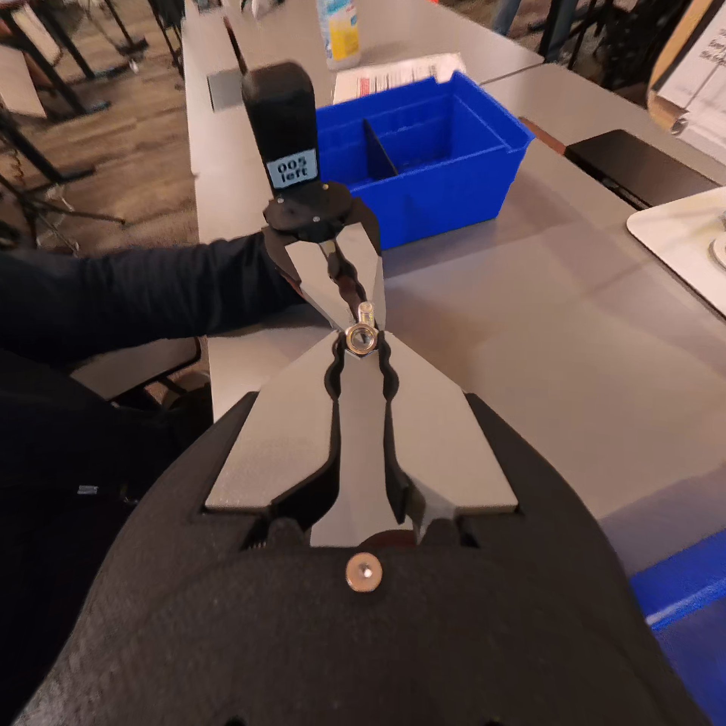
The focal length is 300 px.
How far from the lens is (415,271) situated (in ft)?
1.301

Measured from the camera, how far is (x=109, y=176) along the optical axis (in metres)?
2.259

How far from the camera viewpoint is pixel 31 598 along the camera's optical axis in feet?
0.768

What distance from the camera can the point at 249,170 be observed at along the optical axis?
0.573 meters

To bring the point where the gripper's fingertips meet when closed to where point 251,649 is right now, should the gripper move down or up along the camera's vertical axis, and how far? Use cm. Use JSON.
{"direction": "down", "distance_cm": 5.4}

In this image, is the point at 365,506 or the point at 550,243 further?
the point at 550,243

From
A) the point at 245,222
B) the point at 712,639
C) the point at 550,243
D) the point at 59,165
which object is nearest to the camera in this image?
the point at 712,639

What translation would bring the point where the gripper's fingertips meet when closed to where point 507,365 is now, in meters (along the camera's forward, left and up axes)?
(0.165, -0.151, -0.017)

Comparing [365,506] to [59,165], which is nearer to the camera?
[365,506]

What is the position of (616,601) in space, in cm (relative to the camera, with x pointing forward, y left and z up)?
(5.0, -4.2, -3.9)

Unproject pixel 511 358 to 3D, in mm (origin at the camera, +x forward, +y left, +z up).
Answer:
(320, -156, 5)

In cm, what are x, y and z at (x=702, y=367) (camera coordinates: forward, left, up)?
(29.0, -32.3, -0.4)

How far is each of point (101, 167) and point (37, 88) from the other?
6.145ft

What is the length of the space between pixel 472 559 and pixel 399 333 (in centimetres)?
31.1

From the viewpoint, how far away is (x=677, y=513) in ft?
0.784

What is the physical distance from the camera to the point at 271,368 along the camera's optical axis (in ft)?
1.160

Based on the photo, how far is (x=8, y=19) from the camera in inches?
93.64

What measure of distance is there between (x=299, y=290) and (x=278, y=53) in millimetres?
1025

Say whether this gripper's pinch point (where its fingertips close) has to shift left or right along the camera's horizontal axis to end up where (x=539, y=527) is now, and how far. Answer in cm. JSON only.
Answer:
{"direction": "right", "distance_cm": 3.5}

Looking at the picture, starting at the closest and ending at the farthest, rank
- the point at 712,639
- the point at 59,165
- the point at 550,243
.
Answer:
the point at 712,639, the point at 550,243, the point at 59,165

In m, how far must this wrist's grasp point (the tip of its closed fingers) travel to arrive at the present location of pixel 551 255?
0.349

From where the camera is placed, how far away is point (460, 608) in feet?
0.150

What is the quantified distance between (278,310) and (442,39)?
0.870 meters

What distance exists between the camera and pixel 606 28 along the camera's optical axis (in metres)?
2.057

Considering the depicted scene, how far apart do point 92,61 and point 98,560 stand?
5.751 meters

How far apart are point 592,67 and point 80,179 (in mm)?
3757

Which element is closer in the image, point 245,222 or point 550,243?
point 550,243
